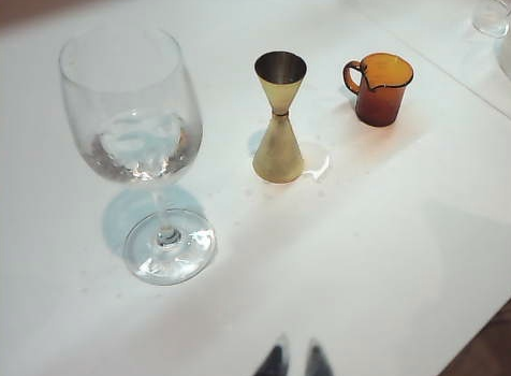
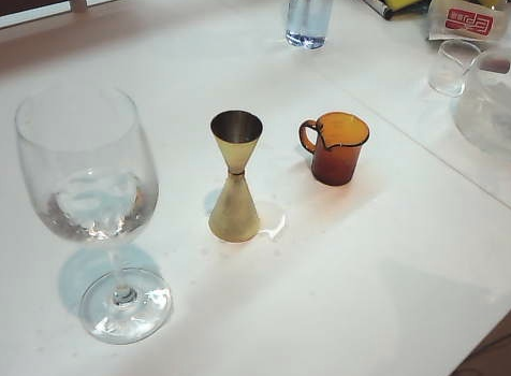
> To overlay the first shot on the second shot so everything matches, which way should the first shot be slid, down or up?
down
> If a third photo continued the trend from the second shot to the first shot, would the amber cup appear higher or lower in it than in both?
higher
